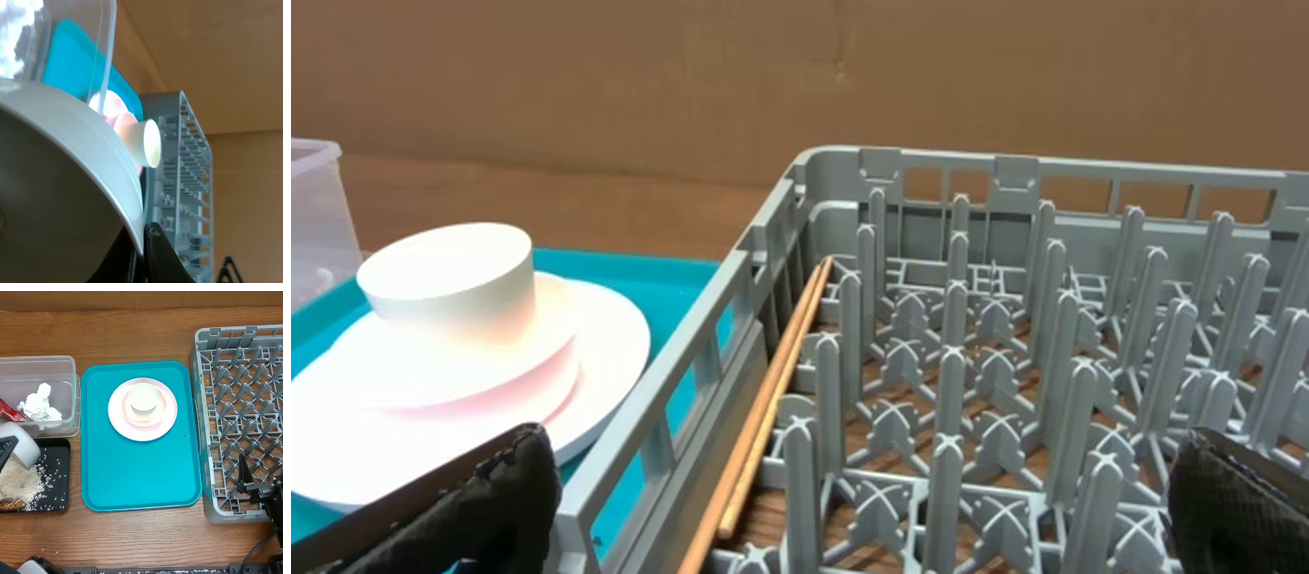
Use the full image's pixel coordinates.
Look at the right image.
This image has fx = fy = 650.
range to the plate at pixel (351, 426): 32 cm.
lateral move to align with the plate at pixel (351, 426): Left: 26 cm.
